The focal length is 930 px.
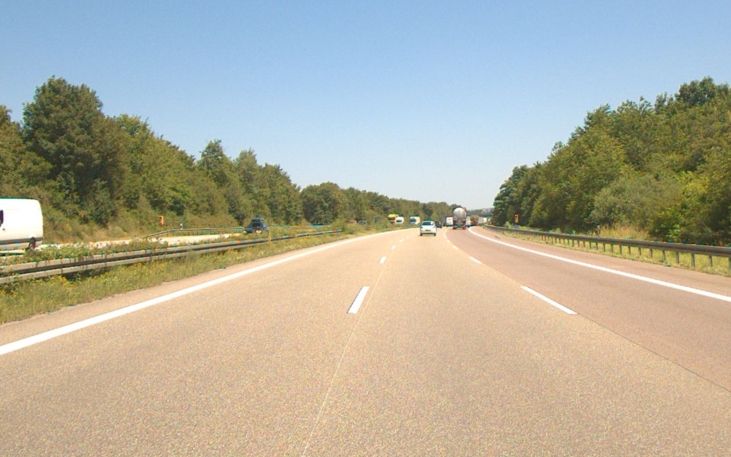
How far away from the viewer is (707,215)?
151ft

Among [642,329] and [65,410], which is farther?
[642,329]

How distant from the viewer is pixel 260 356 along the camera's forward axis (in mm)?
10819

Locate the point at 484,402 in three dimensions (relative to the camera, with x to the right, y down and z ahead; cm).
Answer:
(103, 143, 799)

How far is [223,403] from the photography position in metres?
8.05

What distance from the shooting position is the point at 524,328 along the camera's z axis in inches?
535

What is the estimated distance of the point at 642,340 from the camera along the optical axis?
12060 mm

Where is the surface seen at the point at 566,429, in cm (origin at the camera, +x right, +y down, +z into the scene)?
(151, 144, 693)

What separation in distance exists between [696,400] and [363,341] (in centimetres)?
505

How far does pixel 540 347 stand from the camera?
37.5 ft

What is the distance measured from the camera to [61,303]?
17.7 metres

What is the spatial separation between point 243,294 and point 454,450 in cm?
1431

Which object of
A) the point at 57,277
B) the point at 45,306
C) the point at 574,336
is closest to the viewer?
the point at 574,336

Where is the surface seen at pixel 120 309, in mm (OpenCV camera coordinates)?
(-4385, 1375, 17120)

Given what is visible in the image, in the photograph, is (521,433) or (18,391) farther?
(18,391)

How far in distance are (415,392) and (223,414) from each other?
1778 millimetres

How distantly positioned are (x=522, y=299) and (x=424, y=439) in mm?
12602

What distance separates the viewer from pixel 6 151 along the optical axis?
70.2m

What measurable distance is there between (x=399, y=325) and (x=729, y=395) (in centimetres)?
649

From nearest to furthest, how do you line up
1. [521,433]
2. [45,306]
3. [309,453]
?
1. [309,453]
2. [521,433]
3. [45,306]

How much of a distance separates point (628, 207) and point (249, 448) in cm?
6738

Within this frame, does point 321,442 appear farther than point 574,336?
No

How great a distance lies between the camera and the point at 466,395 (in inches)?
328
